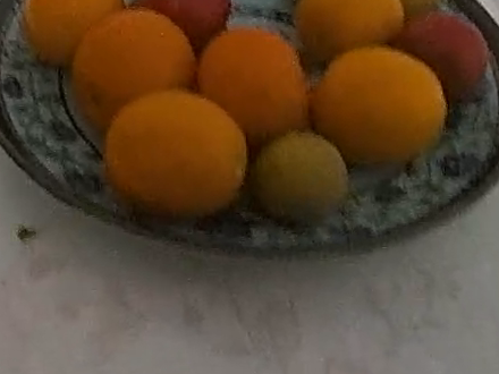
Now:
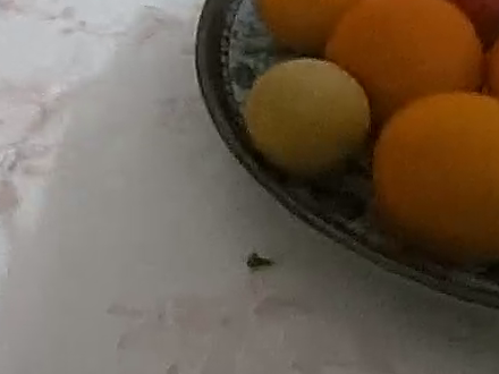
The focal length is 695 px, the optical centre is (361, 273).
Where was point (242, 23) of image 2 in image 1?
[10, 42]
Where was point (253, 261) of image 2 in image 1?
[22, 233]
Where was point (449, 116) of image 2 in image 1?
[158, 110]
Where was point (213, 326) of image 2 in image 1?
out of view
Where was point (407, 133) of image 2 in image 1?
[128, 125]
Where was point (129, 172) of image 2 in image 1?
out of view
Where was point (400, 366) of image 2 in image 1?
[137, 304]
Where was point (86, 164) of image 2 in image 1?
out of view
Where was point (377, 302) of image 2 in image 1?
[117, 257]
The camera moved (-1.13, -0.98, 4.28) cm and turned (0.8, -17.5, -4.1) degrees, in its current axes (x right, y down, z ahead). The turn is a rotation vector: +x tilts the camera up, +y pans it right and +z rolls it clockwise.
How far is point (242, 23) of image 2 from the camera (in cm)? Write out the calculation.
Match in image 1: (10, 42)
Lens distortion: too large to triangulate
Estimated depth ≈ 17.1 cm
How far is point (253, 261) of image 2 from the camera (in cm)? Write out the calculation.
Match in image 1: (22, 233)
Lens distortion: too large to triangulate
Estimated depth ≈ 14.4 cm
